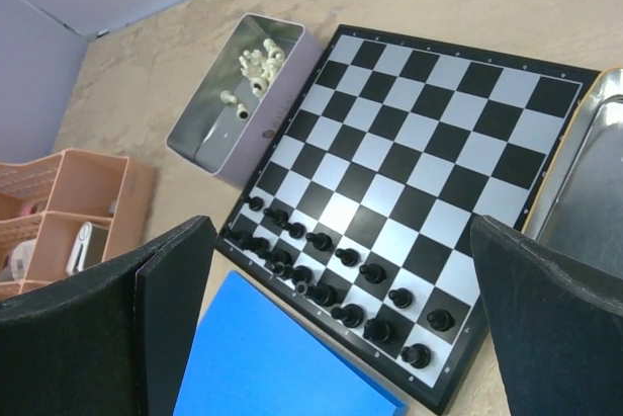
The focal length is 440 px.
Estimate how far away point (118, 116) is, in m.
0.681
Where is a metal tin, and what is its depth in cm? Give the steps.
Position in the image: (219, 142)
Endpoints: (201, 168), (289, 22)
Size in the image = sqrt((289 - 201)^2 + (168 - 22)^2) = 170 px
Real size ≈ 20.2 cm
Distance from the camera = focal length * real size / size in the image = 440 * 20.2 / 170 = 52.3 cm
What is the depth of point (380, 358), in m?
0.334
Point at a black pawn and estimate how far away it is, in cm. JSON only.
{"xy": [440, 319], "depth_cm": 31.8}
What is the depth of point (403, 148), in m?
0.392
